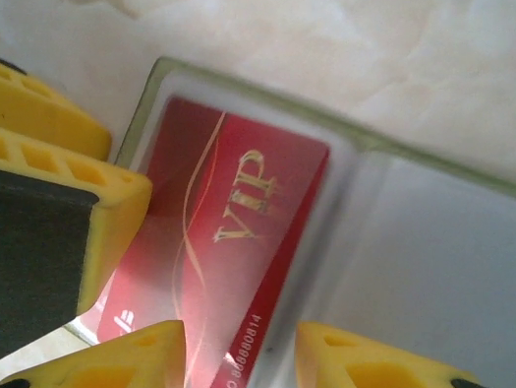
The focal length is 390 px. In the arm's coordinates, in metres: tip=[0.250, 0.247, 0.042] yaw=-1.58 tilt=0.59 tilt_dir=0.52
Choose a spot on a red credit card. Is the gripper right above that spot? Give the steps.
Red credit card: pixel (206, 261)
Going straight down, the gripper lands at: (262, 319)
Error right in the picture: about -0.017 m
Error up in the picture: about 0.016 m
Picture right, in the arm's axes = (cos(yaw), sin(yaw)) = (cos(-1.58), sin(-1.58)) = (-0.009, -1.000)
Picture up, in the arm's axes = (-sin(yaw), cos(yaw)) = (1.000, -0.009)
Move = error right * picture right + error up * picture up = -0.017 * (-0.009, -1.000) + 0.016 * (1.000, -0.009) = (0.016, 0.017) m
Goal = tip + move = (0.250, 0.247) + (0.016, 0.017) = (0.266, 0.264) m
Distance to move = sqrt(0.016^2 + 0.017^2) = 0.023 m
Lined up (within 0.02 m)? 0.023 >= 0.02, so no
